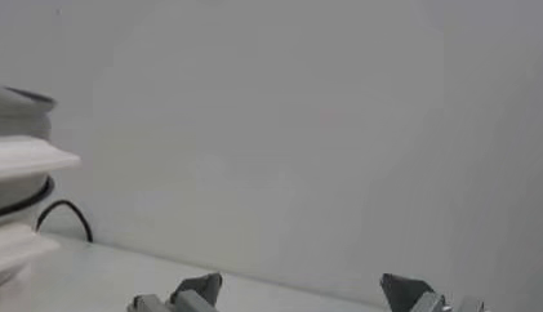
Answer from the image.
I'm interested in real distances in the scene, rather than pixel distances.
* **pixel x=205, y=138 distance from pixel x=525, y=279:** 46.2 centimeters
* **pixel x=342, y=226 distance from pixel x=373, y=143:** 11.8 centimeters
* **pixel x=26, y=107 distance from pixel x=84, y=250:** 37.4 centimeters
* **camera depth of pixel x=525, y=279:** 52.3 centimeters
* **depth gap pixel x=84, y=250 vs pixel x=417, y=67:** 8.0 centimeters
